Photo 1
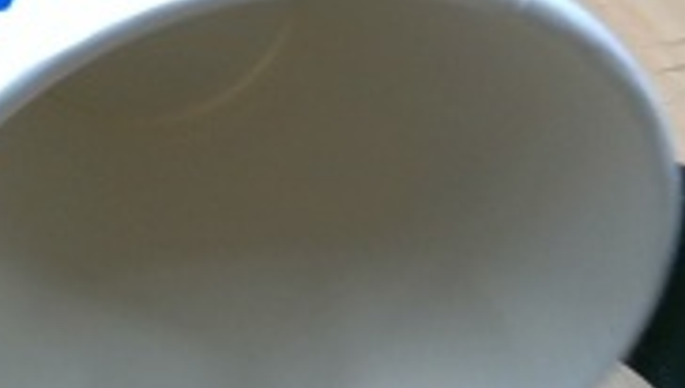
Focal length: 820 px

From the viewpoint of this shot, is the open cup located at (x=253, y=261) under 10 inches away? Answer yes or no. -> yes
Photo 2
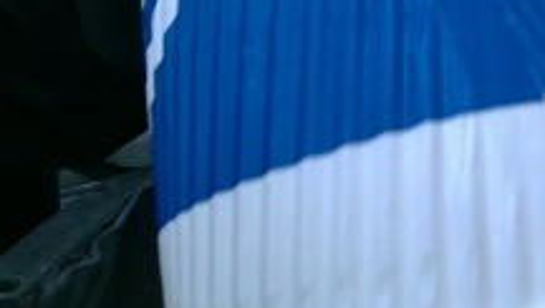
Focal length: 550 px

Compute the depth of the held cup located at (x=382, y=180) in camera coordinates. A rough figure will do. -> 2 inches
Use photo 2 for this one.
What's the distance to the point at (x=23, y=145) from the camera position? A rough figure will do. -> 12 inches
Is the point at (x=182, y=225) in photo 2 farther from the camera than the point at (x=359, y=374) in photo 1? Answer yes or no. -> no
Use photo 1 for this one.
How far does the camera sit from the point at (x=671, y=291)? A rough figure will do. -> 3 inches
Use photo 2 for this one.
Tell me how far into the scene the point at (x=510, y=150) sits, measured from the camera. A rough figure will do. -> 2 inches
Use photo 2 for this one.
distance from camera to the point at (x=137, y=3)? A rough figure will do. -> 3 inches
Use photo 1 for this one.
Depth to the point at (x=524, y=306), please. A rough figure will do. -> 4 inches
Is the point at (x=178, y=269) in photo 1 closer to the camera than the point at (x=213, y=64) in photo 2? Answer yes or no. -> no
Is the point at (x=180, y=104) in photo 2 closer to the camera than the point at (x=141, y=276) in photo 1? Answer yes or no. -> yes
